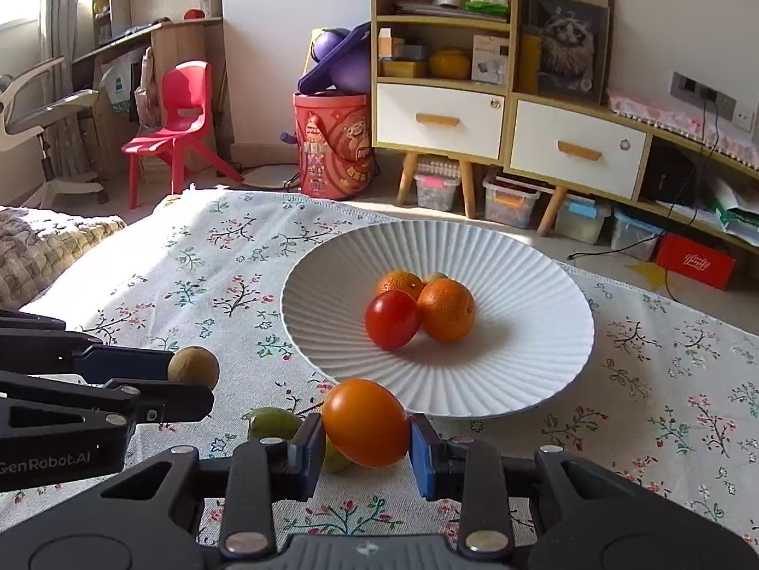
A horizontal scan of the image sees the red tomato at column 392, row 320 before the brown round fruit at column 194, row 366. At which edge, left or right, does the scan finish?
1. left 2. right
=> 1
Does moving the brown round fruit at column 194, row 366 to the image centre require decreasing its x-coordinate?
1. yes 2. no
=> 2
